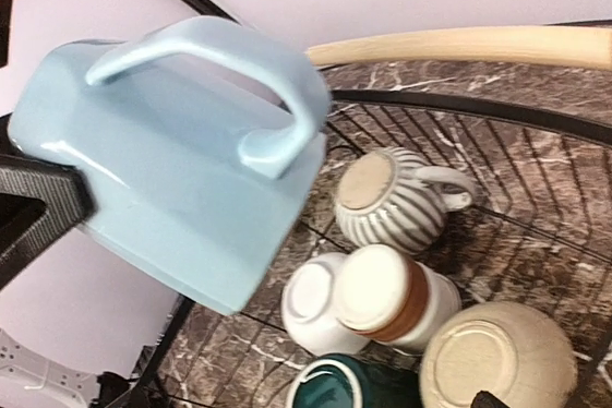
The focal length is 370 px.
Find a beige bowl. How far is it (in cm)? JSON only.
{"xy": [501, 348], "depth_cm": 19.1}
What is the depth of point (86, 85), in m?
0.099
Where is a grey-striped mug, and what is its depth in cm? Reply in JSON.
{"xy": [395, 200], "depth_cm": 29.6}
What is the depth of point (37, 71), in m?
0.099
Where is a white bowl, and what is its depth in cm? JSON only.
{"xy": [310, 320], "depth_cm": 33.2}
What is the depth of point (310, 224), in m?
0.526
